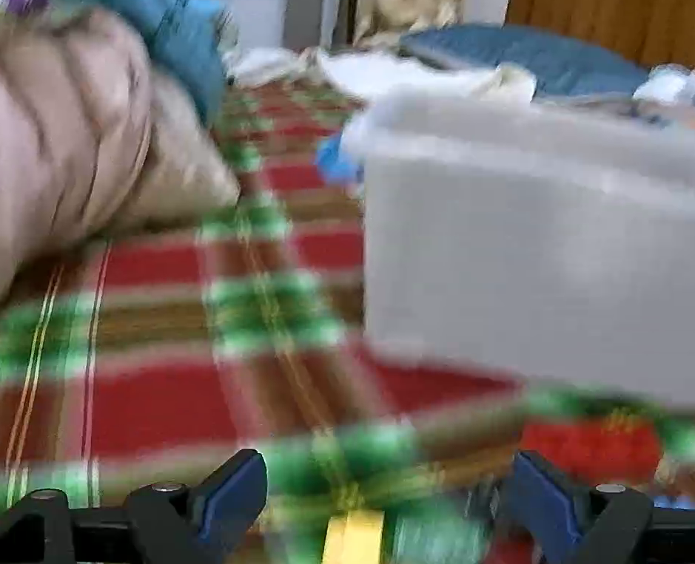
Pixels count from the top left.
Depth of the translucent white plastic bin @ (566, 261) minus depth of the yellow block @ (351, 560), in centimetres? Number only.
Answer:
7.9
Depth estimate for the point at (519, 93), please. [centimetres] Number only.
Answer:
90.7
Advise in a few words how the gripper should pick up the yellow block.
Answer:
Grip its sides gently
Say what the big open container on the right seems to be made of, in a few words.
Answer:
Translucent plastic
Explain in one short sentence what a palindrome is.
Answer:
A palindrome is a word or phrase that reads the same forwards and backwards.
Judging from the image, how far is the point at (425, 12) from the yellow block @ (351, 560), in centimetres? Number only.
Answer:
181.7
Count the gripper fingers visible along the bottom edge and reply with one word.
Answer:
Two
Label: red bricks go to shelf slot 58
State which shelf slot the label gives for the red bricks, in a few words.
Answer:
Slot 58
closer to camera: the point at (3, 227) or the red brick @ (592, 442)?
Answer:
red brick @ (592, 442)
